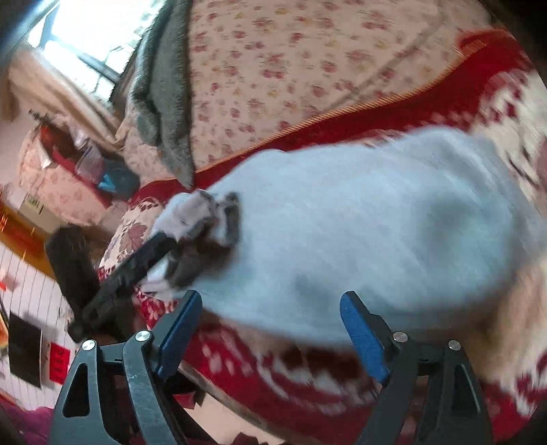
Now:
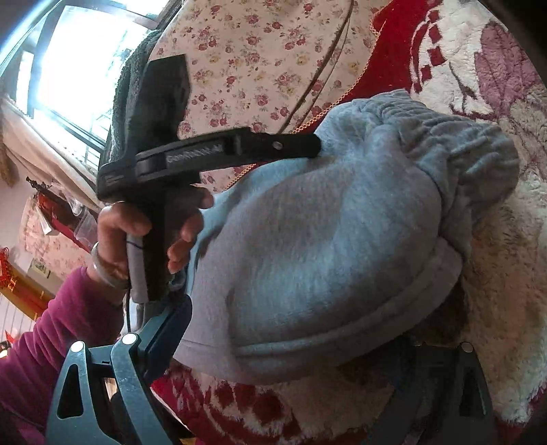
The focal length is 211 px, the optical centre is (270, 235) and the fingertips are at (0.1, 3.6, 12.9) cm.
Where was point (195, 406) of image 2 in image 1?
[242, 368]
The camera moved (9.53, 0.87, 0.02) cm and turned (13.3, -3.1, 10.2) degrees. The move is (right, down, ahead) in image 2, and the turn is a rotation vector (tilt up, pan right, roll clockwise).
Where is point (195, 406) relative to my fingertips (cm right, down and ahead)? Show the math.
In image 1: (242, 368)
Lens distortion: too large to triangulate
Depth ≈ 16.5 cm
Right of the camera ≈ -8.3 cm
Down from the camera ≈ 19.0 cm
Offset = (right, down, depth) - fingertips = (-8.3, 19.0, 16.5) - (0.1, 3.6, 12.9) = (-8.4, 15.4, 3.6) cm
Would the fingertips close on that exact spot? no
